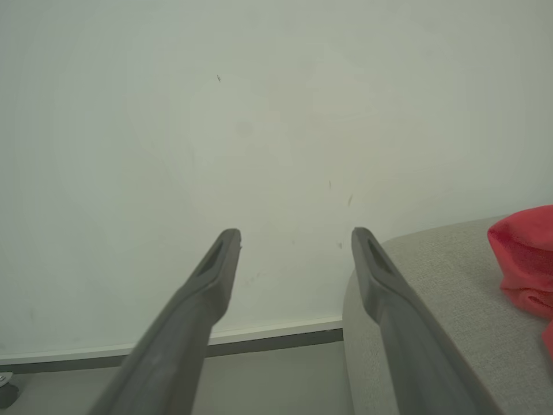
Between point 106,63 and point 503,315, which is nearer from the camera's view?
point 503,315

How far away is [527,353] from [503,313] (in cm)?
3.9

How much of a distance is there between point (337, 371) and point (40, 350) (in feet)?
2.476

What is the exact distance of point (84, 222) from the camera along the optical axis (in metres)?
0.584

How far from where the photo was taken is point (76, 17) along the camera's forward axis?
17.54 inches

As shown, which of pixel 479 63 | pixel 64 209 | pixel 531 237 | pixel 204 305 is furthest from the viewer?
pixel 64 209

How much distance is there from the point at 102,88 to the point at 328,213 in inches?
17.33

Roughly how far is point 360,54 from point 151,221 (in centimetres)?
48.1

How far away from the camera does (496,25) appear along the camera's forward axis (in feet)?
1.235

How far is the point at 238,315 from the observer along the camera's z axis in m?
0.635

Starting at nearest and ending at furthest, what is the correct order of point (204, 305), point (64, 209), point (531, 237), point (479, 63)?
point (204, 305)
point (531, 237)
point (479, 63)
point (64, 209)

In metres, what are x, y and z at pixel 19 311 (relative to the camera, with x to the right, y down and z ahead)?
(-0.616, 0.250, 0.701)

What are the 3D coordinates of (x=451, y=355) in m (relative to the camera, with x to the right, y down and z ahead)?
(0.041, 0.035, 0.061)

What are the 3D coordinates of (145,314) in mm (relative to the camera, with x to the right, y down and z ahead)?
(-298, 244, 661)

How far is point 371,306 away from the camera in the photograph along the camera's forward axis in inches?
3.32

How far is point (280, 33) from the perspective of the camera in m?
0.421

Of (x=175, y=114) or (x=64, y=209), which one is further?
(x=64, y=209)

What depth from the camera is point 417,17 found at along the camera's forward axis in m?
0.388

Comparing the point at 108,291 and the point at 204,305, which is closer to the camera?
the point at 204,305

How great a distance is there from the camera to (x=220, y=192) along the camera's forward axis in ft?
1.731

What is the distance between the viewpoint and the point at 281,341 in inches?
25.42

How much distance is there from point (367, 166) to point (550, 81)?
322mm

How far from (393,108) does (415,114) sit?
0.126ft
